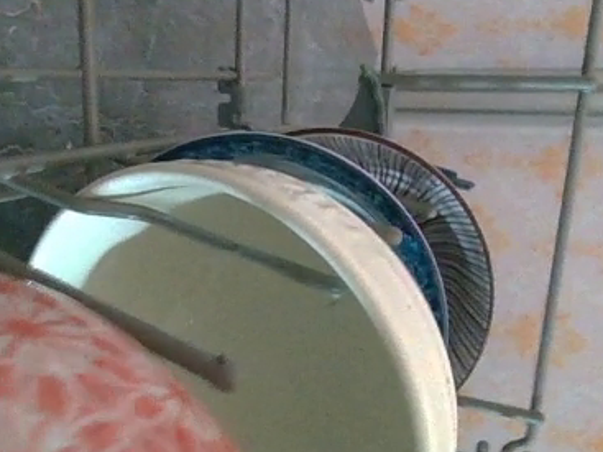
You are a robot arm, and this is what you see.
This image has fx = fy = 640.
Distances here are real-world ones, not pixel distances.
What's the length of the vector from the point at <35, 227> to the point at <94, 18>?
0.079 m
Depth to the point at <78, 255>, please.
0.158 m
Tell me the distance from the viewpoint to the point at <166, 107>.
0.274 m
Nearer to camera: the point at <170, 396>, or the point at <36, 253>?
the point at <170, 396>
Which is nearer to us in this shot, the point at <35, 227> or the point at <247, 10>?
the point at <35, 227>
